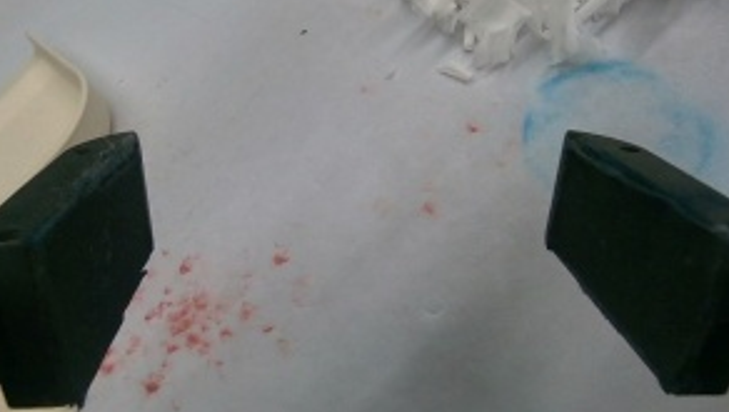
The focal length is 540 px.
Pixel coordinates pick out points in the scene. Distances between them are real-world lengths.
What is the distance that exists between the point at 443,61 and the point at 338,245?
73 mm

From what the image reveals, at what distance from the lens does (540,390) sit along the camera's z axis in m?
0.124

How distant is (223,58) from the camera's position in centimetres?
21.6

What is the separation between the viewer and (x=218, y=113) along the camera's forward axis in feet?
0.654

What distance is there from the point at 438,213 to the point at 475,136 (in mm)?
27

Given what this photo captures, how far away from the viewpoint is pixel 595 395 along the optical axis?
0.395 feet

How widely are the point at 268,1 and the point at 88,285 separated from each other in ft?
0.583

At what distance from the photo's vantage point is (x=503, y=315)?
13.4 centimetres

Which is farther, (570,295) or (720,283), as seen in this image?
(570,295)

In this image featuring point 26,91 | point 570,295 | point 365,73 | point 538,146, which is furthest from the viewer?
point 26,91

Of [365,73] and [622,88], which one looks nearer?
[622,88]

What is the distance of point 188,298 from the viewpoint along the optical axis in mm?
161

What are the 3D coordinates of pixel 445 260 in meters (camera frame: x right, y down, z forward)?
(0.021, 0.014, 0.145)

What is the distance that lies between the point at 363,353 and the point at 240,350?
0.035 meters

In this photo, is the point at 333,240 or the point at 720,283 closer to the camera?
the point at 720,283

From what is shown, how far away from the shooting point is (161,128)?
205mm

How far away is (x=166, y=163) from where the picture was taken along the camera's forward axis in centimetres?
19.4

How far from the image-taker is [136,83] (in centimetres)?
22.4

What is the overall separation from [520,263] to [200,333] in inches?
3.55

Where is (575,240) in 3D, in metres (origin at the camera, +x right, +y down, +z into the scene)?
(0.038, 0.006, 0.100)

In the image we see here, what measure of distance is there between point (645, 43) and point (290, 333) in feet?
0.431

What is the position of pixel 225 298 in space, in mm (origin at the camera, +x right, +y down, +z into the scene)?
(-41, 27, 158)

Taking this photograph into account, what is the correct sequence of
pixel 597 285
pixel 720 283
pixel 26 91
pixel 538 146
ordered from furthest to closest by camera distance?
1. pixel 26 91
2. pixel 538 146
3. pixel 597 285
4. pixel 720 283
